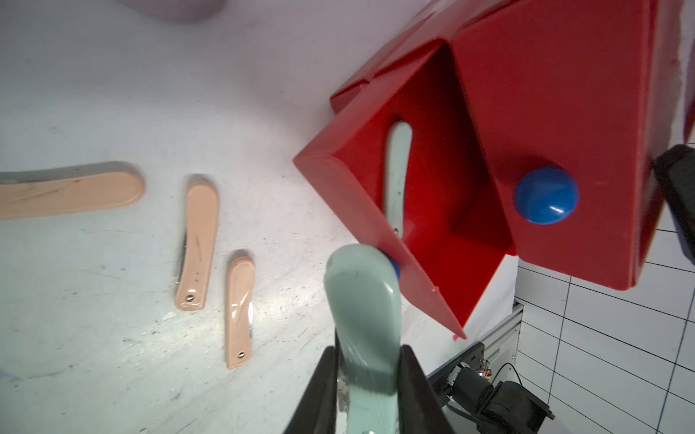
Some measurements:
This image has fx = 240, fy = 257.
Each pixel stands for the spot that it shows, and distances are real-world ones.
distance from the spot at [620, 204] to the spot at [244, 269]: 26.2 centimetres
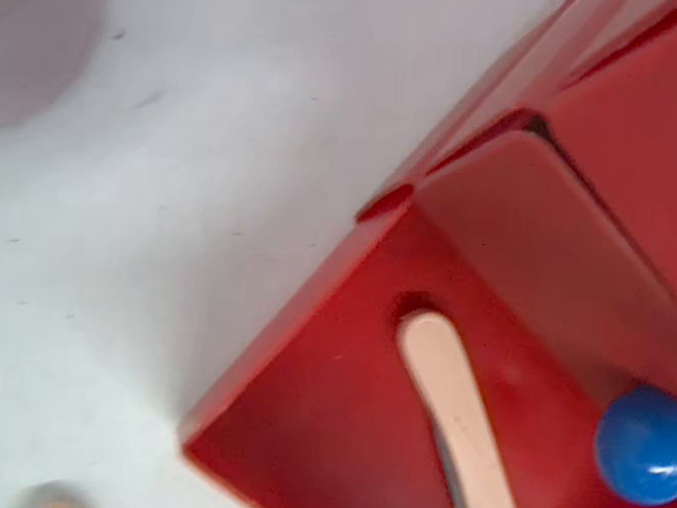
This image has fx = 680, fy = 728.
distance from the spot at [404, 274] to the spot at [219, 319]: 7.1 centimetres
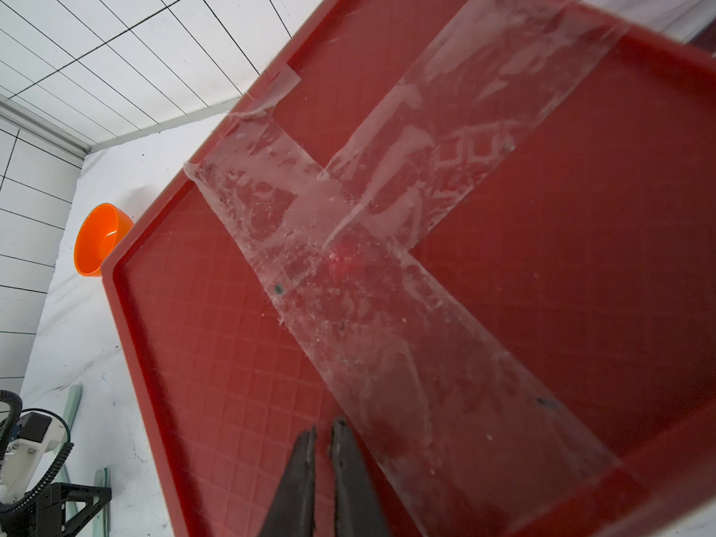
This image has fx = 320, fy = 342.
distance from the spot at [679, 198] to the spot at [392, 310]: 7.3 centimetres
